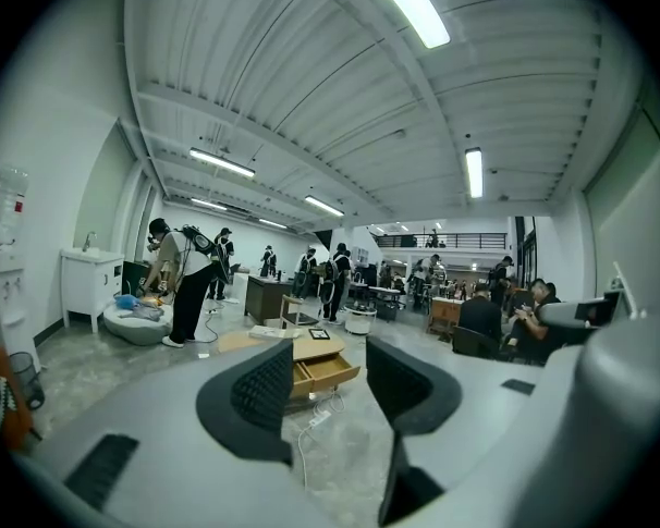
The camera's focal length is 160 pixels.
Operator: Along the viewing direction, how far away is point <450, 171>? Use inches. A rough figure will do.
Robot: 82 in.
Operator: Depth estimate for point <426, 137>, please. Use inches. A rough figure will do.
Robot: 63 in.
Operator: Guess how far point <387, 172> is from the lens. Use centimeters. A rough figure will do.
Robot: 255 cm.
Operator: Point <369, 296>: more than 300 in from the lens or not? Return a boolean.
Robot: False
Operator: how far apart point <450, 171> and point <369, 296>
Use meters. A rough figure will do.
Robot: 3.50 m.
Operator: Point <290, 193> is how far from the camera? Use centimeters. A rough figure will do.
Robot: 397 cm.
